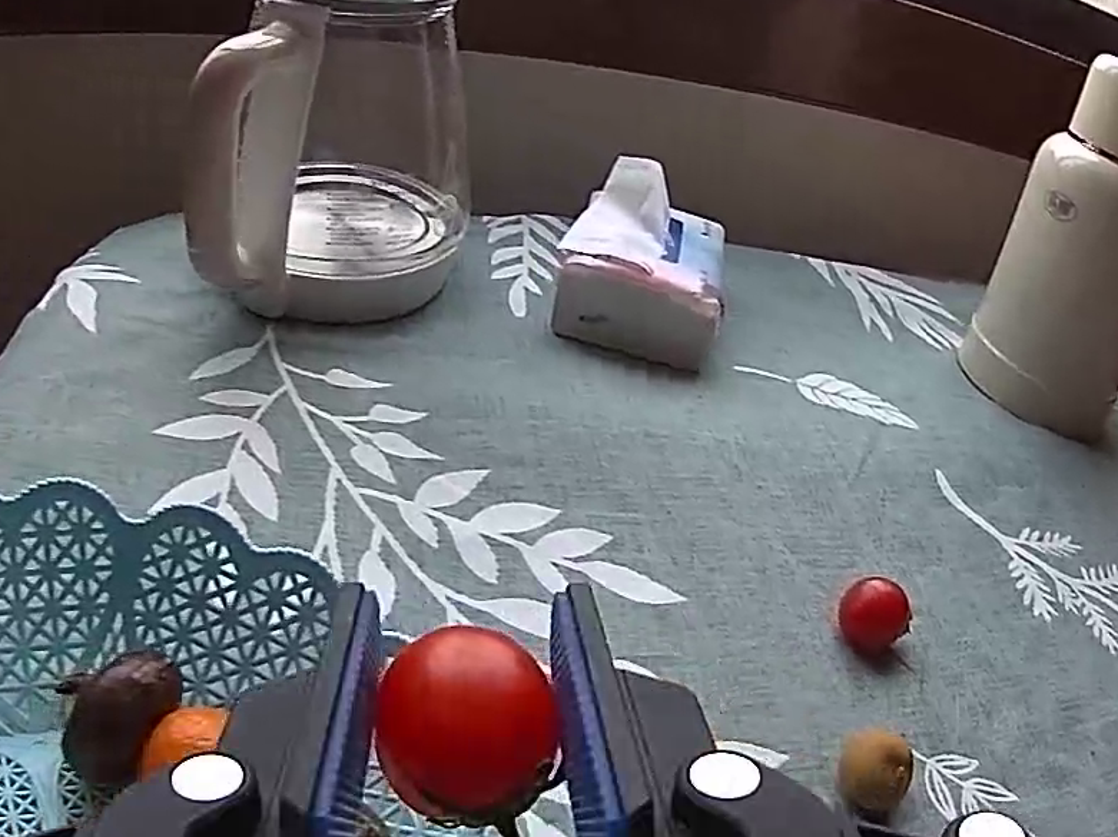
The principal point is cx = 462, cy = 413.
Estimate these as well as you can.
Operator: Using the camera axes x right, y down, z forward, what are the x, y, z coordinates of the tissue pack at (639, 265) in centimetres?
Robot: (9.7, -7.1, 47.5)
